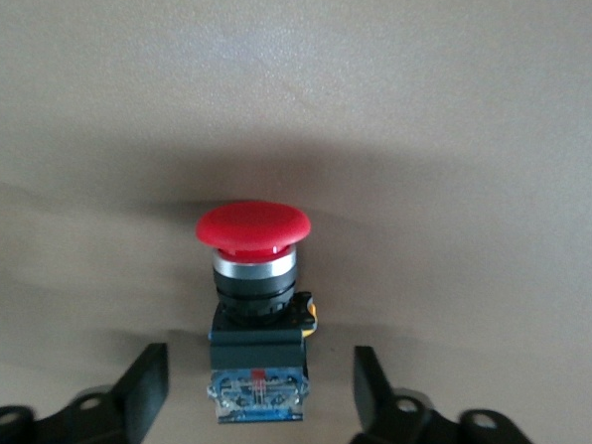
Input: Where in the image can you see a red button?
Output: (255, 309)
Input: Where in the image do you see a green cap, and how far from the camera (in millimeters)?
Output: No green cap in view, so I can't say.
